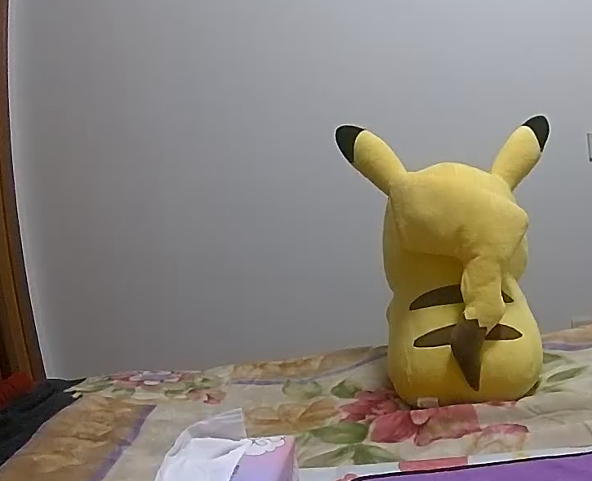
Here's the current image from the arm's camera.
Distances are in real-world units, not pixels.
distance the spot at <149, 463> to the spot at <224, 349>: 1.2 metres
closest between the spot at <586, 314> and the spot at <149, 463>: the spot at <149, 463>
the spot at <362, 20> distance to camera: 1.8 metres
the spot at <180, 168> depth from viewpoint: 1.9 metres
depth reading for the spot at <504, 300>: 0.9 metres
